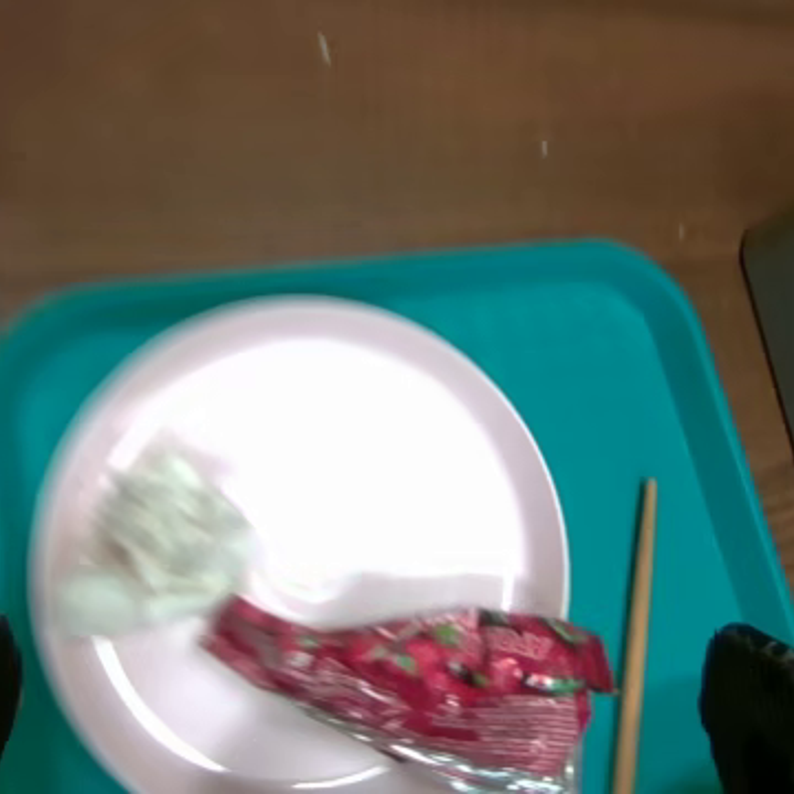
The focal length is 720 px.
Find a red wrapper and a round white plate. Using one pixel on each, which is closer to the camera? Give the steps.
Red wrapper: at (457, 684), depth ≈ 23.2 cm
Round white plate: at (365, 442), depth ≈ 28.1 cm
Compare the depths: 23.2 < 28.1
Closer to the camera: red wrapper
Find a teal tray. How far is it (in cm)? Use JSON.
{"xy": [570, 318], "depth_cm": 32.5}
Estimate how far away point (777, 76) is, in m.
0.413
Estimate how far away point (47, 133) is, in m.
0.296
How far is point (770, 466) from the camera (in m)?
0.335
